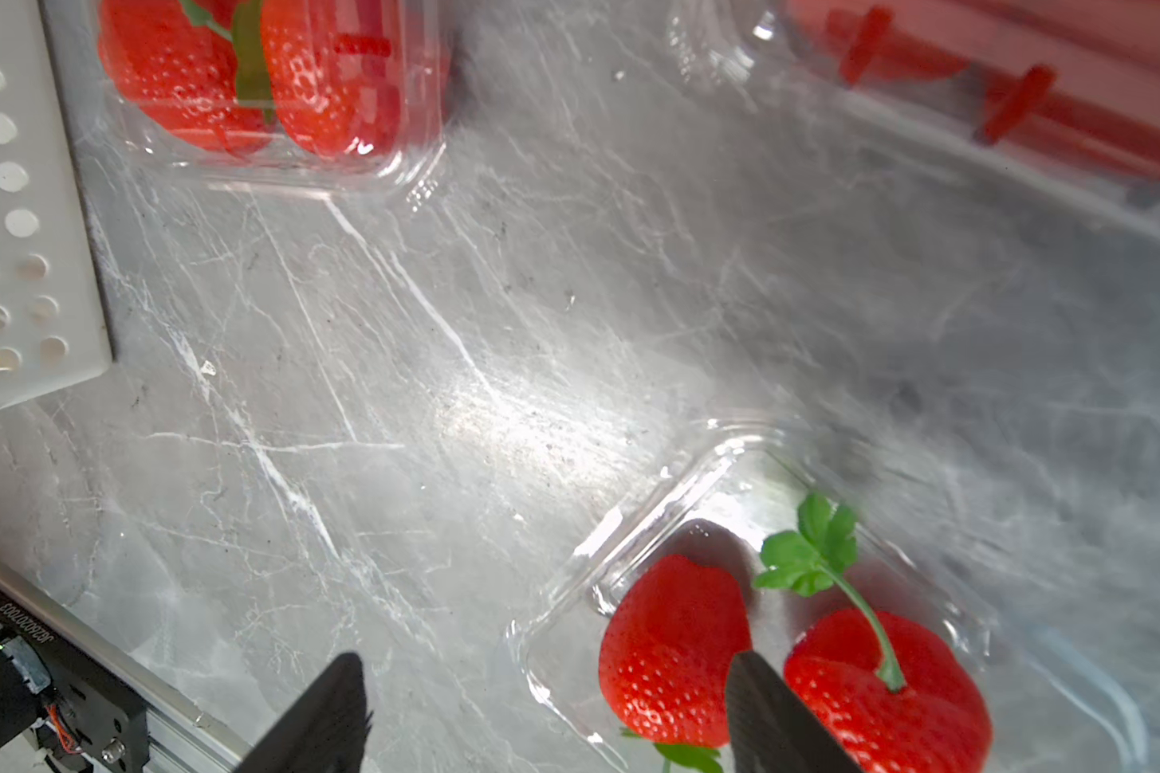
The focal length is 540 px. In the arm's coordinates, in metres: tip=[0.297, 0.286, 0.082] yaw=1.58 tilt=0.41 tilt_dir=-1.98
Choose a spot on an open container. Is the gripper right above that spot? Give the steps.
Open container: at (791, 656)
Where the gripper would land: (638, 495)
Offset right in the picture ≈ 0.044 m
Offset up in the picture ≈ -0.021 m
Picture right, in the arm's axes = (cos(yaw), sin(yaw)) = (cos(1.58), sin(1.58)) = (-0.009, 1.000)
Picture up, in the arm's axes = (-sin(yaw), cos(yaw)) = (-1.000, -0.009)
Move = offset right · picture right + offset up · picture up = 0.044 · (-0.009, 1.000) + (-0.021) · (-1.000, -0.009) = (0.021, 0.044) m
Goal = tip + move = (0.297, 0.286) + (0.021, 0.044) = (0.318, 0.330) m
Length of the move = √(0.021² + 0.044²) = 0.049 m
Lined up (within 0.02 m)? 0.049 ≥ 0.02, so no
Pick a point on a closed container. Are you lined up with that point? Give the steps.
Closed container: at (270, 50)
Where the gripper would land: (638, 495)
Offset right in the picture ≈ -0.077 m
Offset up in the picture ≈ 0.105 m
Picture right, in the arm's axes = (cos(yaw), sin(yaw)) = (cos(1.58), sin(1.58)) = (-0.009, 1.000)
Picture up, in the arm's axes = (-sin(yaw), cos(yaw)) = (-1.000, -0.009)
Move = offset right · picture right + offset up · picture up = -0.077 · (-0.009, 1.000) + 0.105 · (-1.000, -0.009) = (-0.104, -0.078) m
Goal = tip + move = (0.297, 0.286) + (-0.104, -0.078) = (0.193, 0.208) m
Length of the move = √((-0.104)² + (-0.078)²) = 0.130 m
Lined up (within 0.02 m)? 0.130 ≥ 0.02, so no
